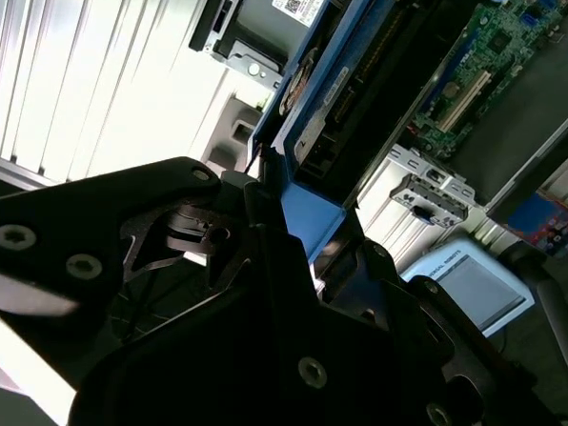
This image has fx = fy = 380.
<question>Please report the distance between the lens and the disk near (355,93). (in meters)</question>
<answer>0.122</answer>
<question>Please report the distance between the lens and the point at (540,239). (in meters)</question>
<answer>0.607</answer>
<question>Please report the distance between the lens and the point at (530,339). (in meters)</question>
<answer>1.894</answer>
